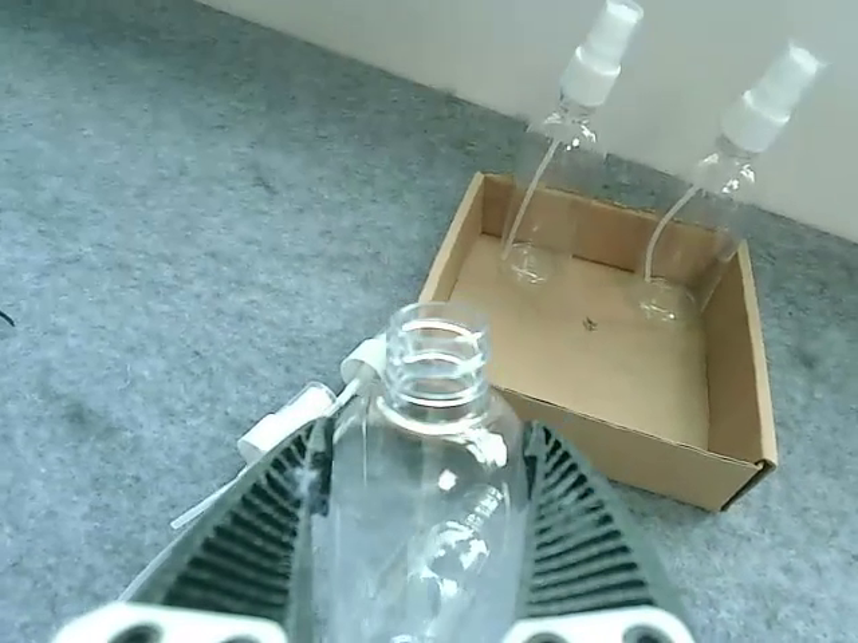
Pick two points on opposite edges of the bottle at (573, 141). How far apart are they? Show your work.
Real span ≈ 3.9 cm
Endpoints: (527, 129), (601, 148)
Span in the image = sqrt((601 - 527)^2 + (148 - 129)^2) = 76 px
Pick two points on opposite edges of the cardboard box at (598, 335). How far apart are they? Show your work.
Real span ≈ 15.4 cm
Endpoints: (428, 278), (768, 393)
Span in the image = sqrt((768 - 428)^2 + (393 - 278)^2) = 359 px
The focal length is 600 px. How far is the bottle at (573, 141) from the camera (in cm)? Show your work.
Depth = focal length * real span / span in the image = 600 * 3.9 / 76 = 30.8 cm
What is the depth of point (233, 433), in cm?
26.1
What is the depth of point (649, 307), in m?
0.345
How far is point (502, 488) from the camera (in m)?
0.113
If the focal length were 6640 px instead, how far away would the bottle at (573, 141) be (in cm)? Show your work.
Depth = focal length * real span / span in the image = 6640 * 3.9 / 76 = 340.7 cm
